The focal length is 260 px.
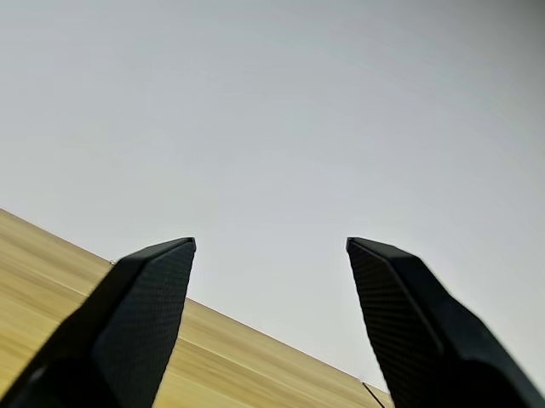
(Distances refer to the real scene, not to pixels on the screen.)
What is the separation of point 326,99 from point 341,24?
0.190 meters

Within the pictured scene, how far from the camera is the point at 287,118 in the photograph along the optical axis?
693 mm

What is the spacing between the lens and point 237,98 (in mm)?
686

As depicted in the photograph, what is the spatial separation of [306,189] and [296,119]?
0.191 metres

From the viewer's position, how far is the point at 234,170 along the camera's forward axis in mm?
702

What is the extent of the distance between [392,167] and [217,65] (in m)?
0.541

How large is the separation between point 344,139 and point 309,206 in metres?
0.205

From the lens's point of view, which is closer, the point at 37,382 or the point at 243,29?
the point at 37,382

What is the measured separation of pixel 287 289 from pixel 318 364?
0.743 feet

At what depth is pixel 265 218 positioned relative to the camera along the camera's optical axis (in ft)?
2.354

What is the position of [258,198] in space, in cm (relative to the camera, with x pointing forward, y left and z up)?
(71.2, 3.9, 6.0)

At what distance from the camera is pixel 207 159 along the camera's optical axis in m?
0.697

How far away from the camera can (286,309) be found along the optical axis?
2.442 feet

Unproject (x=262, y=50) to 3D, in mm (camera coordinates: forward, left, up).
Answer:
(675, 26, 443)

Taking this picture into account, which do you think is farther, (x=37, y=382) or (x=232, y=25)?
(x=232, y=25)

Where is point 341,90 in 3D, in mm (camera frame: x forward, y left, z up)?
(691, -185, 347)

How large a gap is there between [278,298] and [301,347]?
0.532 feet

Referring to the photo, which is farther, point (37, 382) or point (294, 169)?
point (294, 169)

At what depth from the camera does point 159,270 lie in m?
0.075

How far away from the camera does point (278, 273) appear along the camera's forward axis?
73.2cm

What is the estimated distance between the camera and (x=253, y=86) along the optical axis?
2.236 feet
